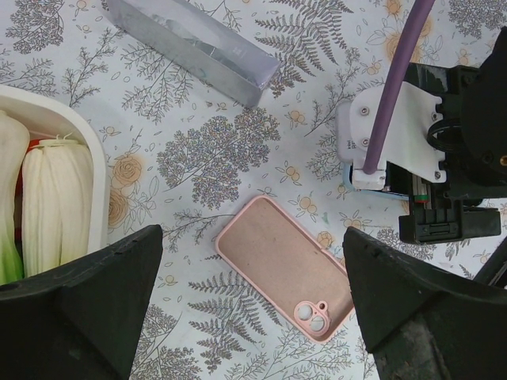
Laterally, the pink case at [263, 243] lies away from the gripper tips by 0.010m to the right.
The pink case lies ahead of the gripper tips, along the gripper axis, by 0.081m.
